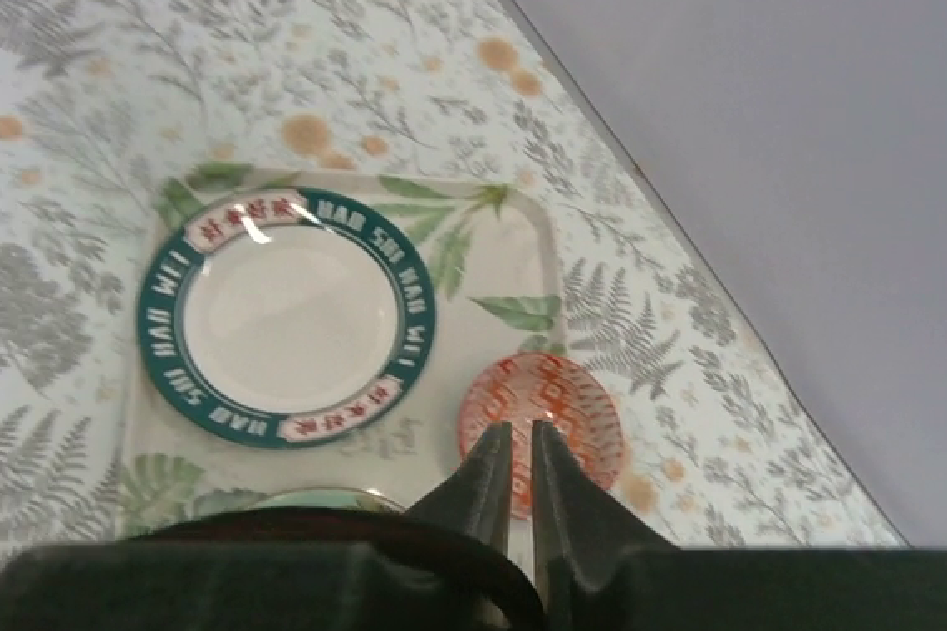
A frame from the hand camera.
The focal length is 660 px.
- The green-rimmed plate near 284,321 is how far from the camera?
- about 47.0 centimetres
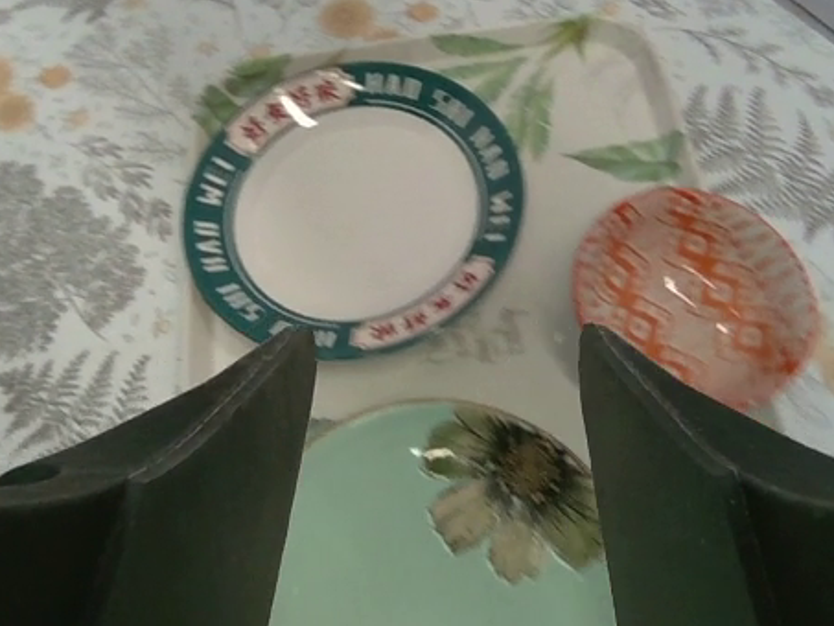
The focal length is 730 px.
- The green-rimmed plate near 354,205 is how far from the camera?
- about 43.7 centimetres
